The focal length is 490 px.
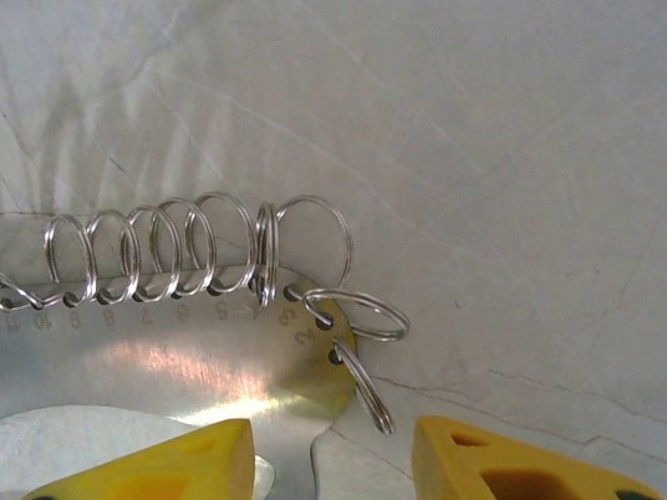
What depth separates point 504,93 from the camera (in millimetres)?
98

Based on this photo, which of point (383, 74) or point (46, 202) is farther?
point (46, 202)

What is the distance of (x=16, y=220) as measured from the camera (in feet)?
0.413

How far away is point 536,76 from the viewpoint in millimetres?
96

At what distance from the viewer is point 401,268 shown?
0.106 metres

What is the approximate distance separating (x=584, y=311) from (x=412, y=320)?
0.113 feet

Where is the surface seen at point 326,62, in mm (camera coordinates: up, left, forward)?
(40, 1, 105)

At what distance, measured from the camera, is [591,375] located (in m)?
0.100

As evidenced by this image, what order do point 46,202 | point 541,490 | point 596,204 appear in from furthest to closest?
point 46,202 > point 596,204 > point 541,490

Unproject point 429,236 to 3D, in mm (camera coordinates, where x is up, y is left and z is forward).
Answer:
(3, -20, 104)

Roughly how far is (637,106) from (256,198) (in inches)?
3.09

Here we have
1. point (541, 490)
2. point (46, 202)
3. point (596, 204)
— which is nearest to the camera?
point (541, 490)

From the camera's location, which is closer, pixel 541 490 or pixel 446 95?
pixel 541 490

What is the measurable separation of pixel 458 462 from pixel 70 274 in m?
0.104

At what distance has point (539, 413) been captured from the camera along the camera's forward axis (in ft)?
0.339

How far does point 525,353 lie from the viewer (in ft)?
0.336

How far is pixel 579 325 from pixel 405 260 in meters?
0.038

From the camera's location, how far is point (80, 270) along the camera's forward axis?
0.405 feet

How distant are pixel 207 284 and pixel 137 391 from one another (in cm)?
3.6

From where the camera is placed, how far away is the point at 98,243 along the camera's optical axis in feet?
0.399

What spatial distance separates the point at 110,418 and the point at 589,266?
0.121 m

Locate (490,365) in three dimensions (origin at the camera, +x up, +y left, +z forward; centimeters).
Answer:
(-2.5, -3.4, 10.4)
